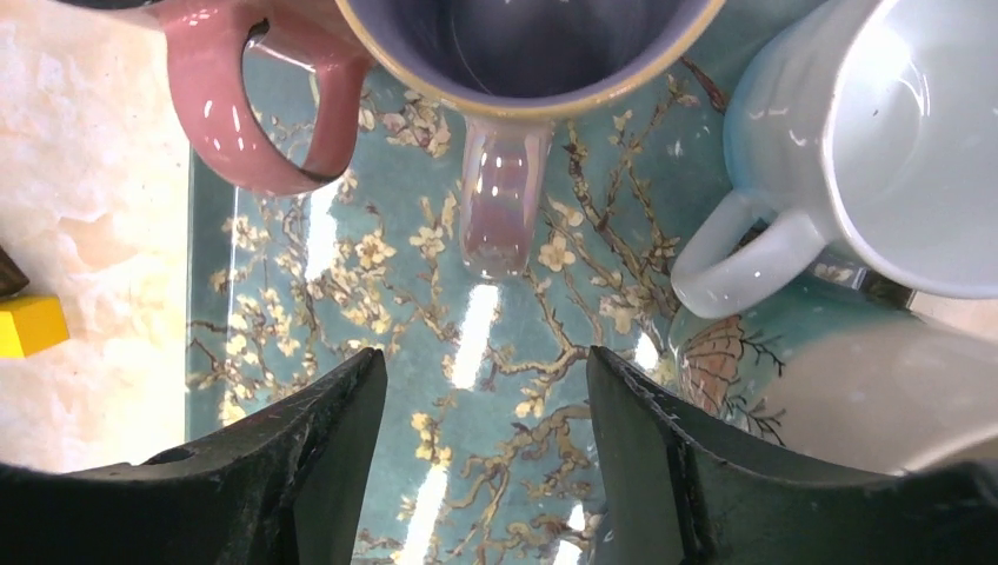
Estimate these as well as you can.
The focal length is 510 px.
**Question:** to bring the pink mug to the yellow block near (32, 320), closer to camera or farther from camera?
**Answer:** Farther

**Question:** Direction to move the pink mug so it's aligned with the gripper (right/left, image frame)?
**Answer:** Right

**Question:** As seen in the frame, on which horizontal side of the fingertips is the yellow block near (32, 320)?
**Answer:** Left

